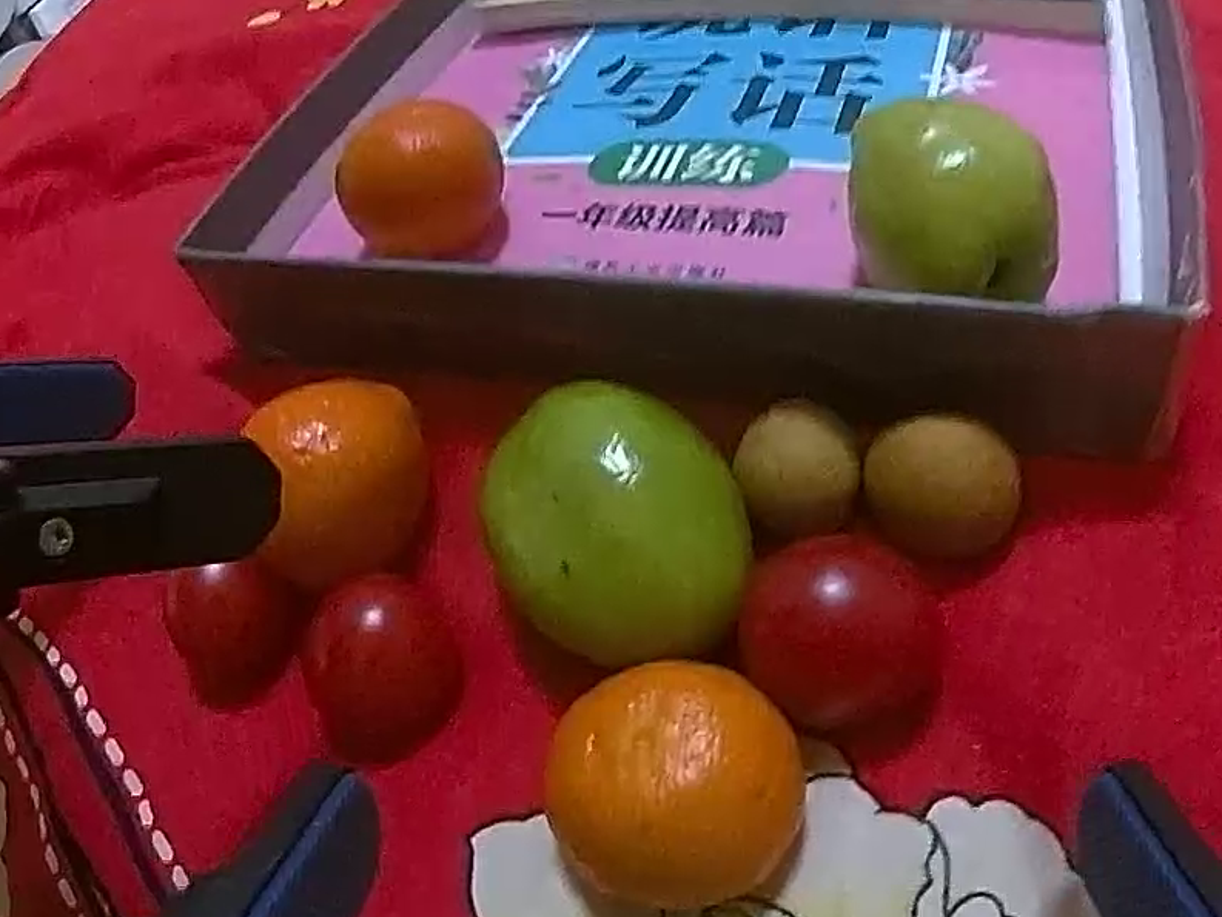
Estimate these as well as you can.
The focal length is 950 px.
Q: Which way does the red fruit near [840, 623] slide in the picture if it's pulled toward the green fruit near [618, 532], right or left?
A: Left
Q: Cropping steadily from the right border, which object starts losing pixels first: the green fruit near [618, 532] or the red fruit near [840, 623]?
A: The red fruit
